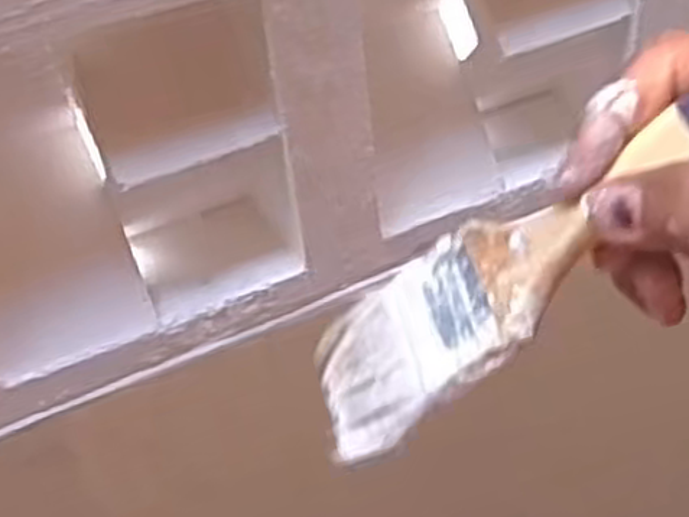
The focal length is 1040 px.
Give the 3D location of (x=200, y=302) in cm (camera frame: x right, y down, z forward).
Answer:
(-7.3, 2.2, 53.0)

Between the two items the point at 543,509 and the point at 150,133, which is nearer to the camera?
the point at 150,133

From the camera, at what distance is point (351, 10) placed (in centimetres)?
46.6

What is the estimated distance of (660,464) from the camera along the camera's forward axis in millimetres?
933

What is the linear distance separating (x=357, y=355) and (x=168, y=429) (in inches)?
20.18

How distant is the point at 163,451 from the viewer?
0.835m

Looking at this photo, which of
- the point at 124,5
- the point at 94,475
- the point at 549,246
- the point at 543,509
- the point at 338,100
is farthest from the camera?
the point at 543,509

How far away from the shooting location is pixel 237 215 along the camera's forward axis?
577mm

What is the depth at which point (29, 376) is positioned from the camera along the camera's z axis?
505mm

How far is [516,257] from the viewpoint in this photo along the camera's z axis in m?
0.321

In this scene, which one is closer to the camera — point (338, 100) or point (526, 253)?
point (526, 253)

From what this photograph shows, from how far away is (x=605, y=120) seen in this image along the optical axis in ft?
0.982

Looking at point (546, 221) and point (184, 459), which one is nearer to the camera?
point (546, 221)

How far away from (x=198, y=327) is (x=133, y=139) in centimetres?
10.3

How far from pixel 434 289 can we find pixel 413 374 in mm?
29

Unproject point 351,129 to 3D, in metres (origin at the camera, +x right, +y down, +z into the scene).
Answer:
(0.004, -0.062, 0.504)

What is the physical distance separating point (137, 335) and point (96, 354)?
0.85 inches

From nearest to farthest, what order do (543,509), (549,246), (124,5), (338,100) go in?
(549,246), (124,5), (338,100), (543,509)

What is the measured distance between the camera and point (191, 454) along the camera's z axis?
2.772 ft

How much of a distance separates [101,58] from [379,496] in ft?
1.757

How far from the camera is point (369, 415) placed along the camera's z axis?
34.5cm

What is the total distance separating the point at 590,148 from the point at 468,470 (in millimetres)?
652

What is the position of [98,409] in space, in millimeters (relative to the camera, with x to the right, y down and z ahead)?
(-187, 115, 807)
